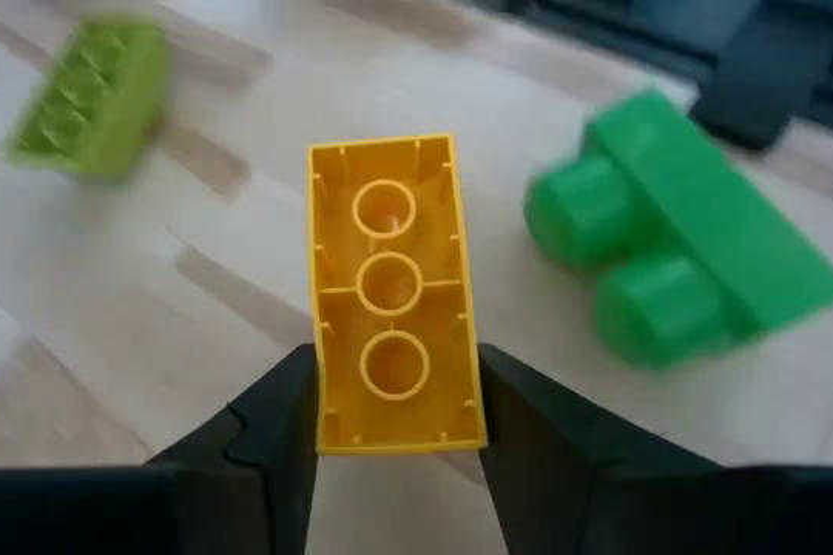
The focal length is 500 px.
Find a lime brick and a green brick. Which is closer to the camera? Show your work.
Lime brick: pixel (93, 96), depth ≈ 16.6 cm
Green brick: pixel (667, 232), depth ≈ 11.3 cm
Compare the depths: 11.3 < 16.6
Closer to the camera: green brick
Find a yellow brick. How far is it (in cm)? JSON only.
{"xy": [392, 293], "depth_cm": 10.2}
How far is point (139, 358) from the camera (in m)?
0.150
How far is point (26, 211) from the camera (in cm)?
17.8
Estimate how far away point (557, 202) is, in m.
0.124
